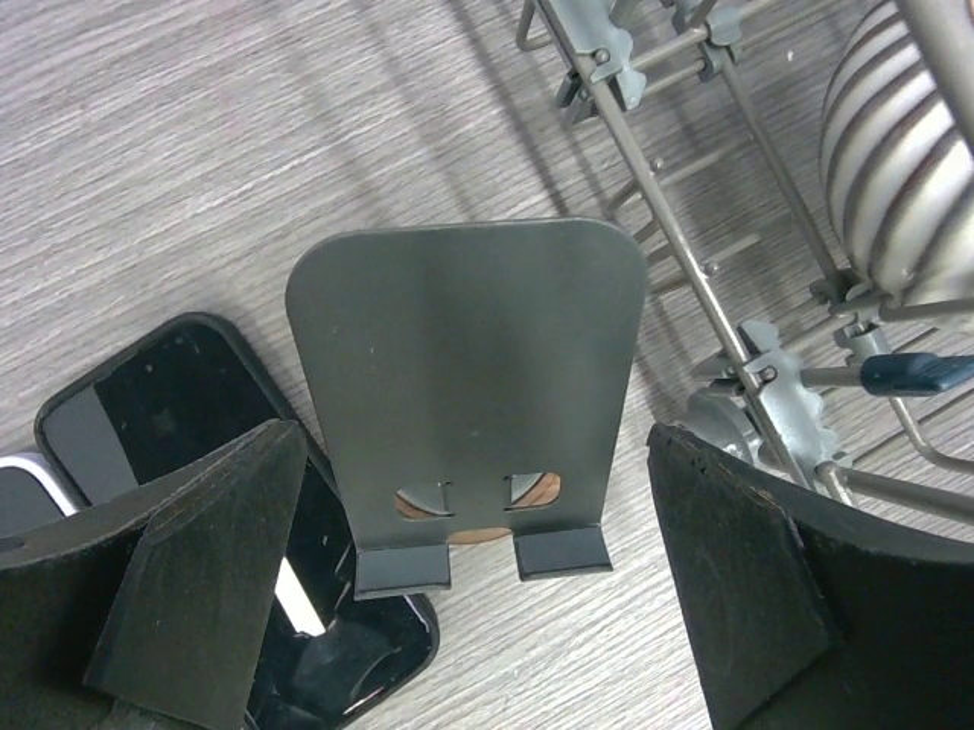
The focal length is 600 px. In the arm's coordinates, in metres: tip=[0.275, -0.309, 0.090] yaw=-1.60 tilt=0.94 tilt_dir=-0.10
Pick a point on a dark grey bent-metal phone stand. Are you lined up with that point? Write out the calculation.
Dark grey bent-metal phone stand: pixel (464, 350)
Spot straight below the gripper: (475, 441)
Error right in the picture: about -0.005 m
Error up in the picture: about 0.020 m
Picture right, in the arm's axes = (cos(yaw), sin(yaw)) = (cos(-1.60), sin(-1.60)) = (-0.029, -1.000)
Picture up, in the arm's axes = (-sin(yaw), cos(yaw)) = (1.000, -0.029)
Move = error right * picture right + error up * picture up = -0.005 * (-0.029, -1.000) + 0.020 * (1.000, -0.029) = (0.020, 0.004) m
Target = tip + move = (0.275, -0.309) + (0.020, 0.004) = (0.295, -0.305) m
Distance to move = sqrt(0.020^2 + 0.004^2) = 0.02040 m
Lined up (within 0.02 m)? 0.02040 >= 0.02, so no
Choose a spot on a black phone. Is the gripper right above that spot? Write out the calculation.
Black phone: pixel (190, 387)
Spot straight below the gripper: (475, 441)
Error right in the picture: about -0.092 m
Error up in the picture: about 0.014 m
Picture right, in the arm's axes = (cos(yaw), sin(yaw)) = (cos(-1.60), sin(-1.60)) = (-0.029, -1.000)
Picture up, in the arm's axes = (-sin(yaw), cos(yaw)) = (1.000, -0.029)
Move = error right * picture right + error up * picture up = -0.092 * (-0.029, -1.000) + 0.014 * (1.000, -0.029) = (0.017, 0.092) m
Target = tip + move = (0.275, -0.309) + (0.017, 0.092) = (0.292, -0.217) m
Distance to move = sqrt(0.017^2 + 0.092^2) = 0.094 m
Lined up (within 0.02 m)? 0.094 >= 0.02, so no
